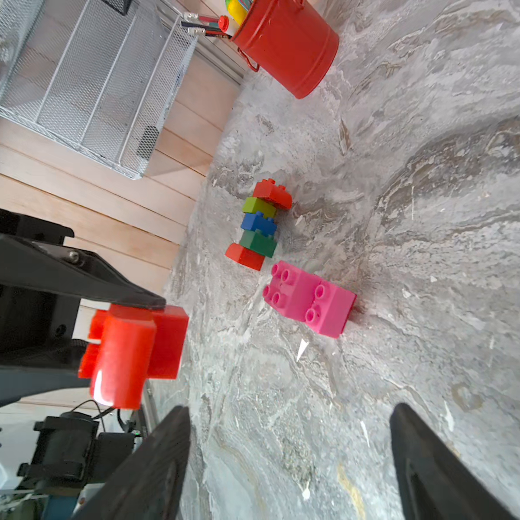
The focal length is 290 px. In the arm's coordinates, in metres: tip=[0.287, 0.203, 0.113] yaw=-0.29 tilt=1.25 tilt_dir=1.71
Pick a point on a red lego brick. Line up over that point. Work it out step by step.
Red lego brick: at (272, 193)
Spot straight below the gripper: (450, 437)
Error right in the image ≈ -0.126 m
Error up in the image ≈ 0.234 m
Image right, in the arm's axes = (cos(yaw), sin(yaw)) = (cos(-0.29), sin(-0.29)) = (0.958, -0.286)
Image up, in the arm's axes = (-sin(yaw), cos(yaw)) = (0.286, 0.958)
Move = error right × image right + error up × image up = -0.126 × (0.958, -0.286) + 0.234 × (0.286, 0.958) = (-0.054, 0.260) m
Target = tip + move = (0.287, 0.203) + (-0.054, 0.260) = (0.233, 0.463) m
Distance to move = √((-0.054)² + 0.260²) = 0.266 m
Lined up already (within 0.02 m)? 0.266 ≥ 0.02, so no
